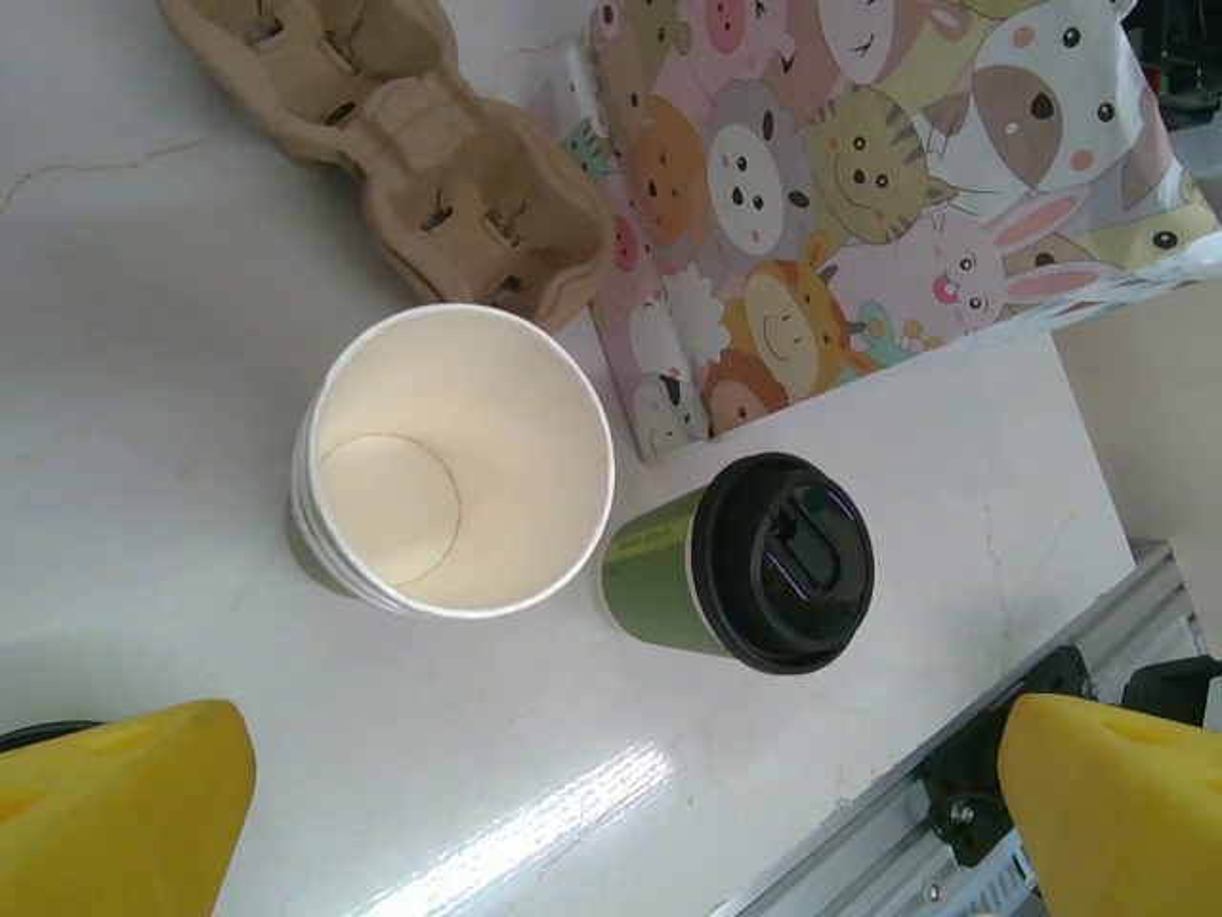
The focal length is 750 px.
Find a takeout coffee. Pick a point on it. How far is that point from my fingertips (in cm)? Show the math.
Where the fingertips would meet: at (624, 737), depth ≈ 9.4 cm
Takeout coffee: at (745, 560), depth ≈ 27.4 cm
Ahead = object depth - fingertip depth = 27.4 - 9.4 = 18.0 cm
Right of the fingertips ≈ 4.7 cm
Down from the fingertips ≈ 0.3 cm
Distance = sqrt(ahead^2 + right^2 + down^2) = sqrt(18.0^2 + 4.7^2 + 0.3^2) = 18.6 cm
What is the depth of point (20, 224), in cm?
28.4
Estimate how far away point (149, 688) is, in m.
0.274
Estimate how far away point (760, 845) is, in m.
0.396
